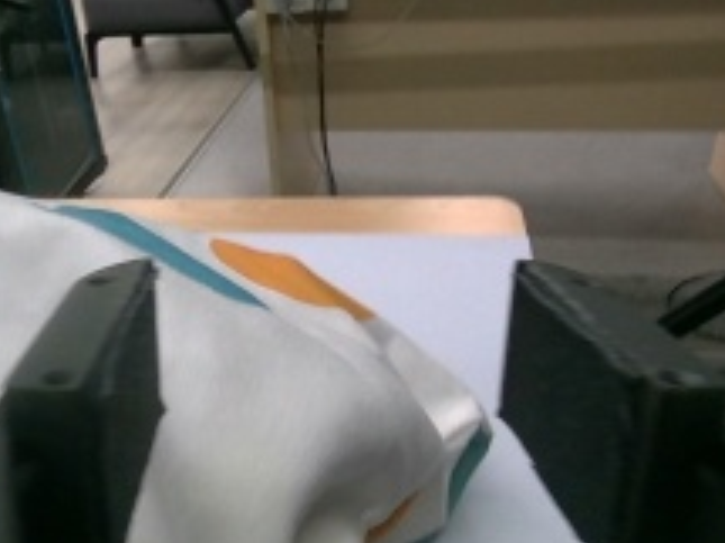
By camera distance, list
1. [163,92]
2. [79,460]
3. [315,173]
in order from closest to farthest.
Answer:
[79,460] → [315,173] → [163,92]

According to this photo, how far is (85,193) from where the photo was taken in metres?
2.247

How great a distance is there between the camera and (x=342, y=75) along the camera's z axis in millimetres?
1608

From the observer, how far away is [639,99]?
1.599 metres

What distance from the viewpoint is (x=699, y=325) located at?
1452 mm

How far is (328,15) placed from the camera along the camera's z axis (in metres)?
1.539

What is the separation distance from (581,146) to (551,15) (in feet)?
3.236

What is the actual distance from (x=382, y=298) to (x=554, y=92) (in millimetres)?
1292

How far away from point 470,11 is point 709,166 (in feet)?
3.680

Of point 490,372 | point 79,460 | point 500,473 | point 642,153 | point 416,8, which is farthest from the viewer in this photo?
point 642,153

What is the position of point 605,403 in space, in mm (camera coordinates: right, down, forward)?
(26, 14, 82)

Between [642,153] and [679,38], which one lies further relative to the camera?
[642,153]

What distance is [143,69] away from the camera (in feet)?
11.674

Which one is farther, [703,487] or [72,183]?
[72,183]

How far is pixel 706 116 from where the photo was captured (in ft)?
5.280

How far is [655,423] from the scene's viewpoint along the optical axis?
0.248 feet

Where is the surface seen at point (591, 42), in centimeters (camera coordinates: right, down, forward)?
(45.7, -46.2, 153.9)

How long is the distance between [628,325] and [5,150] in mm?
1799

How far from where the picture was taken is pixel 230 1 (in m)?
3.386

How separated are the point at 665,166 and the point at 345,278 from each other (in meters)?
2.079

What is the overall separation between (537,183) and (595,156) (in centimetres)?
28.0

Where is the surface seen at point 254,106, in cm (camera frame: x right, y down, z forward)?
(-43.5, -65.8, 291.7)

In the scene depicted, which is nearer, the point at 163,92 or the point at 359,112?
the point at 359,112
